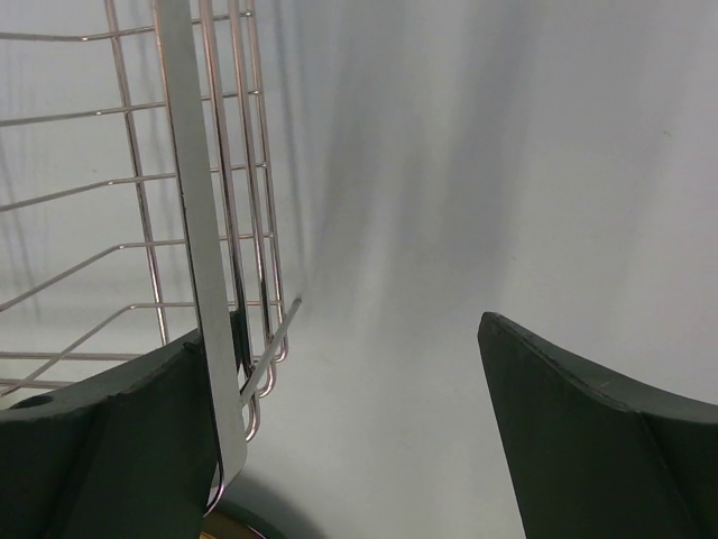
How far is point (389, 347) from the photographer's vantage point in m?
0.212

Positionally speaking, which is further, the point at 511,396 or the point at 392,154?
the point at 392,154

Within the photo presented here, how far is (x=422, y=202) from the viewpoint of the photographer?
0.638ft

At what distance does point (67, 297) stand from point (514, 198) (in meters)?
0.241

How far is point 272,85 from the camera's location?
19.6 centimetres

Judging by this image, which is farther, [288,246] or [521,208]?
[288,246]

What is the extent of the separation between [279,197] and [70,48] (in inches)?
5.00

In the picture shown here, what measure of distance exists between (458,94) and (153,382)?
158 millimetres

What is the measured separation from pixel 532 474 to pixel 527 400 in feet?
0.058

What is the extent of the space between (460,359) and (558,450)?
115 mm

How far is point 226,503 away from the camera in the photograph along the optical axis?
25.0 centimetres

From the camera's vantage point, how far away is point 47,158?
0.744ft

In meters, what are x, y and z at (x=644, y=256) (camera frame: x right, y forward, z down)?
(0.118, 0.182, -0.007)

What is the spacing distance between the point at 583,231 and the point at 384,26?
120 mm

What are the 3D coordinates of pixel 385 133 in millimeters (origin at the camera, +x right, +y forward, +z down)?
(9, 190, -61)

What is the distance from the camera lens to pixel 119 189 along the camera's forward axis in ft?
0.729

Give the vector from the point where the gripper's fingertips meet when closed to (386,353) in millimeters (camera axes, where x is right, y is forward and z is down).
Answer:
(12, 64, 22)

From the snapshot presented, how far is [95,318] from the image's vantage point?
243 millimetres

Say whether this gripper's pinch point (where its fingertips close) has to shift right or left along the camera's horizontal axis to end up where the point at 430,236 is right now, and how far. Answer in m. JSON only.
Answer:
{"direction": "right", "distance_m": 0.031}

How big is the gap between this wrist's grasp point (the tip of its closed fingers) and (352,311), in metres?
0.062

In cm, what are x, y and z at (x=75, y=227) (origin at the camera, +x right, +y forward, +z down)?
(-15.4, 23.2, -2.4)

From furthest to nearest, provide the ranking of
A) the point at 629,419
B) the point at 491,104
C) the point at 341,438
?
the point at 341,438
the point at 491,104
the point at 629,419

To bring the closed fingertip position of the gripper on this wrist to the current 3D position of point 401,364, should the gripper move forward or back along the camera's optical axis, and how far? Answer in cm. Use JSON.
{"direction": "forward", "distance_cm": 6.3}

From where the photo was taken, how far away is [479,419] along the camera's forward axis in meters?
0.211

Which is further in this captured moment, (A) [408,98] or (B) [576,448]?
(A) [408,98]

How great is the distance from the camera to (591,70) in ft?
0.563

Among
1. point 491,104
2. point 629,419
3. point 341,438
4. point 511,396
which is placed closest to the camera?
point 629,419
